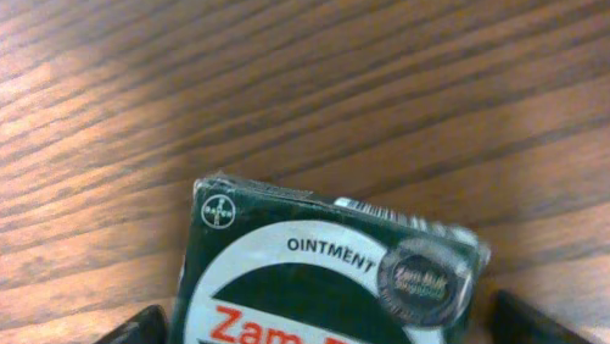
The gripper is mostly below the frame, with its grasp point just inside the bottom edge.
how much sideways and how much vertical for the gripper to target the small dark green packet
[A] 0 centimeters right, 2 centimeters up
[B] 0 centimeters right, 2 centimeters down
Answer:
[A] 0 centimeters right, 2 centimeters up
